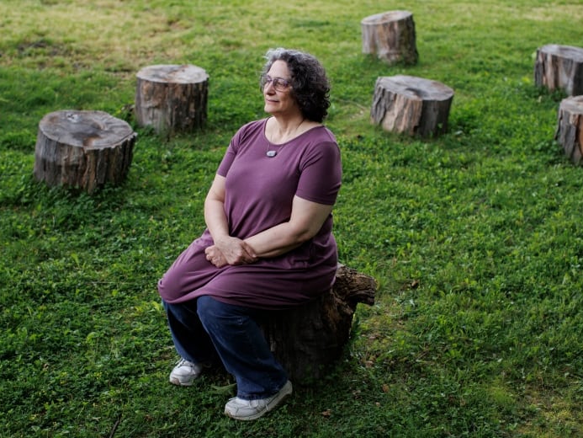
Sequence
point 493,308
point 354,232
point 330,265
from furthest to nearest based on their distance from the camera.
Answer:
point 354,232, point 493,308, point 330,265

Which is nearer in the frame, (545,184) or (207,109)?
(545,184)

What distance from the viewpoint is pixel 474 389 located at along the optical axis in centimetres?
448

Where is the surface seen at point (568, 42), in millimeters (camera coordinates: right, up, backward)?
(4531, 2886, -11922)

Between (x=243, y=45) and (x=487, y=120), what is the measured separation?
4.27m

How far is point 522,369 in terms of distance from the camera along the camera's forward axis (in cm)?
468

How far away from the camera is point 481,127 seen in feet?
27.6

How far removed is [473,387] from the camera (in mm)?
4486

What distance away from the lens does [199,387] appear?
14.5 feet

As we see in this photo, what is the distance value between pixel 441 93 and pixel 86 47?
5406 mm

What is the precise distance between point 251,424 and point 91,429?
2.94ft

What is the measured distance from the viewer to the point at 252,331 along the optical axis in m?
3.98

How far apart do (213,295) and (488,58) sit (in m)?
8.38

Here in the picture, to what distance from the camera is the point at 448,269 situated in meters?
5.69

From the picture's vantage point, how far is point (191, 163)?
746 centimetres

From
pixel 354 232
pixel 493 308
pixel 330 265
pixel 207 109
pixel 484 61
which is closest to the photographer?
pixel 330 265

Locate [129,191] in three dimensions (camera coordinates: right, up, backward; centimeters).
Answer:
(-151, 26, -680)

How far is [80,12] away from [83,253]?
7.80m

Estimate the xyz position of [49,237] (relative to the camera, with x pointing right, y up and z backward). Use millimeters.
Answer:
(-1999, -156, -5986)

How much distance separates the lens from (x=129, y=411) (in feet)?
13.8

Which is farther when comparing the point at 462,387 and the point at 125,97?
the point at 125,97

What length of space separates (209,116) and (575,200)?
4119 mm

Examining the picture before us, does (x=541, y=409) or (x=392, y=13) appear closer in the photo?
(x=541, y=409)
